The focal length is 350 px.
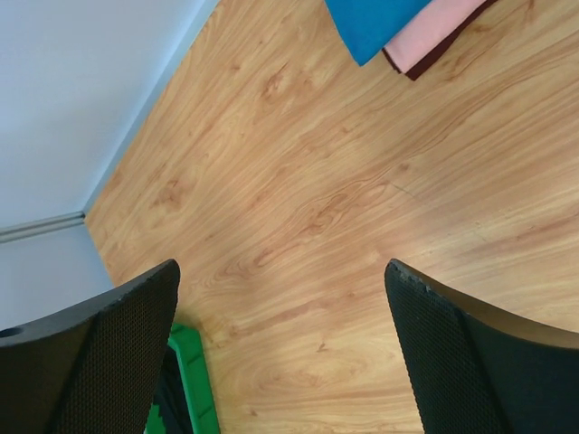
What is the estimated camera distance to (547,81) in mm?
289

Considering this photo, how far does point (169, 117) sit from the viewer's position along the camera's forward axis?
0.619 meters

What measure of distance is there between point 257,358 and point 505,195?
476mm

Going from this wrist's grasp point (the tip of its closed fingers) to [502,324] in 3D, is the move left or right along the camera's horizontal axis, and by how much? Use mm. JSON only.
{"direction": "right", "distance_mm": 49}

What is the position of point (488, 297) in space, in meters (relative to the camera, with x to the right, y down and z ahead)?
(0.210, 0.085, 0.357)

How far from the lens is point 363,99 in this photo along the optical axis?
39.2 cm

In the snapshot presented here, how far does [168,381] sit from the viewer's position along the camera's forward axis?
0.780 meters

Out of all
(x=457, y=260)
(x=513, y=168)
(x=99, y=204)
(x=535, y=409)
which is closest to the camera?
(x=535, y=409)

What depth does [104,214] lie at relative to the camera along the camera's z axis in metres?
0.876

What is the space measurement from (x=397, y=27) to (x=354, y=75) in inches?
3.98

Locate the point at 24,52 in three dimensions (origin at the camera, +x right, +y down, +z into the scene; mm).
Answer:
(-344, -214, 456)

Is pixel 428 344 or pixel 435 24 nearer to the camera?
pixel 428 344

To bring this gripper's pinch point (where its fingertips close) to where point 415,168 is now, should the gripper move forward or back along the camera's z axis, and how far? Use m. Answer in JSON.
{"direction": "forward", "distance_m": 0.225}

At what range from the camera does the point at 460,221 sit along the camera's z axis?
358mm

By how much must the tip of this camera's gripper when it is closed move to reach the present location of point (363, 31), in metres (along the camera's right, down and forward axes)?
(0.070, -0.184, 0.159)

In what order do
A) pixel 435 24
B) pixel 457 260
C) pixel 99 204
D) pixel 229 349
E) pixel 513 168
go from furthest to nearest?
pixel 99 204 > pixel 229 349 > pixel 457 260 > pixel 513 168 > pixel 435 24

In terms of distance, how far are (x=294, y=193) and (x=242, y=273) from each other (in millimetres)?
189

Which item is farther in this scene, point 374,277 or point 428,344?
point 374,277

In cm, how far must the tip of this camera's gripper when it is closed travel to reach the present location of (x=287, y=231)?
35.8

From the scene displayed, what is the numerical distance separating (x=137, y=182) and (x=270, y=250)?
373mm

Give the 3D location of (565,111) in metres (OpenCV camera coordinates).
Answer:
(0.232, -0.086, 0.287)

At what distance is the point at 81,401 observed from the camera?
75 mm

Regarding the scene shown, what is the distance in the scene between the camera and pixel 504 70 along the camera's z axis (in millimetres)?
306

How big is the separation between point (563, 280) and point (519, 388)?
330 mm

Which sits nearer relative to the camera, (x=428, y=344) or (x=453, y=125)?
(x=428, y=344)

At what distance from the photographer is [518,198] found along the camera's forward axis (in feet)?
1.053

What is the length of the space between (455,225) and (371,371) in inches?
9.31
